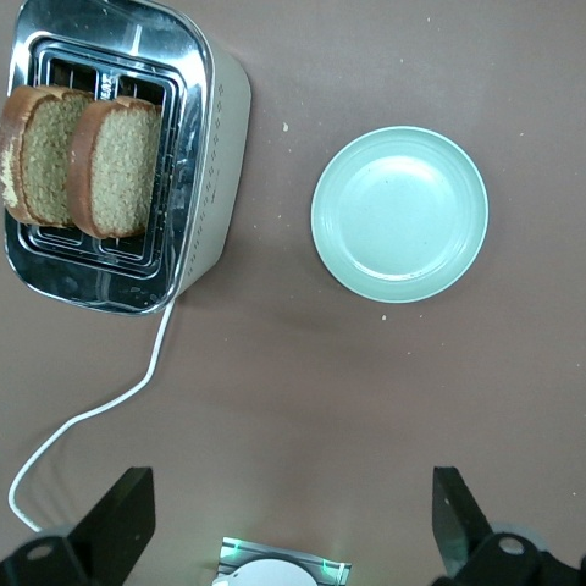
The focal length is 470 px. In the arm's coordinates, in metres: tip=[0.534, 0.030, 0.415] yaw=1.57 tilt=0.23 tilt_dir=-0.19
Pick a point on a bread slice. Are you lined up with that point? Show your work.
Bread slice: at (40, 116)
Spot straight below the gripper: (331, 242)
Error right in the picture ≈ -0.197 m
Error up in the picture ≈ 0.134 m
Picture right, in the arm's axes = (cos(yaw), sin(yaw)) = (cos(1.57), sin(1.57)) = (0.001, 1.000)
Picture up, in the arm's axes = (-sin(yaw), cos(yaw)) = (-1.000, 0.001)
Move = error right × picture right + error up × picture up = -0.197 × (0.001, 1.000) + 0.134 × (-1.000, 0.001) = (-0.134, -0.197) m
Target = tip + move = (0.534, 0.030) + (-0.134, -0.197) = (0.400, -0.167) m
Distance to move = √((-0.134)² + (-0.197)²) = 0.238 m
Lined up (within 0.02 m)? 0.238 ≥ 0.02, so no
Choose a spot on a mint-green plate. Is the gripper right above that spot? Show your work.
Mint-green plate: at (401, 210)
Spot straight below the gripper: (331, 242)
Error right in the picture ≈ 0.081 m
Error up in the picture ≈ 0.035 m
Picture right, in the arm's axes = (cos(yaw), sin(yaw)) = (cos(1.57), sin(1.57)) = (0.001, 1.000)
Picture up, in the arm's axes = (-sin(yaw), cos(yaw)) = (-1.000, 0.001)
Move = error right × picture right + error up × picture up = 0.081 × (0.001, 1.000) + 0.035 × (-1.000, 0.001) = (-0.035, 0.081) m
Target = tip + move = (0.534, 0.030) + (-0.035, 0.081) = (0.499, 0.111) m
Distance to move = √((-0.035)² + 0.081²) = 0.088 m
Lined up (within 0.02 m)? 0.088 ≥ 0.02, so no
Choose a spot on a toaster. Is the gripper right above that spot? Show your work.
Toaster: at (110, 49)
Spot straight below the gripper: (331, 242)
Error right in the picture ≈ -0.154 m
Error up in the picture ≈ 0.180 m
Picture right, in the arm's axes = (cos(yaw), sin(yaw)) = (cos(1.57), sin(1.57)) = (0.001, 1.000)
Picture up, in the arm's axes = (-sin(yaw), cos(yaw)) = (-1.000, 0.001)
Move = error right × picture right + error up × picture up = -0.154 × (0.001, 1.000) + 0.180 × (-1.000, 0.001) = (-0.180, -0.154) m
Target = tip + move = (0.534, 0.030) + (-0.180, -0.154) = (0.354, -0.124) m
Distance to move = √((-0.180)² + (-0.154)²) = 0.237 m
Lined up (within 0.02 m)? 0.237 ≥ 0.02, so no
